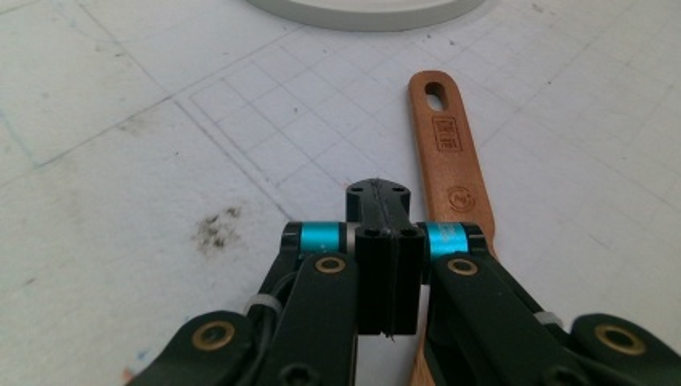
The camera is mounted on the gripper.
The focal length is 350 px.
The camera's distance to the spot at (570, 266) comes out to 13.3 cm.
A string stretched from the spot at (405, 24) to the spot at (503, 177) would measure 11.0 cm.
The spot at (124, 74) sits 17.9 cm from the camera.
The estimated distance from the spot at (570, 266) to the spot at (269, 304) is 12.4 cm.
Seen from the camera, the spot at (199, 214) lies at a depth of 13.9 cm.
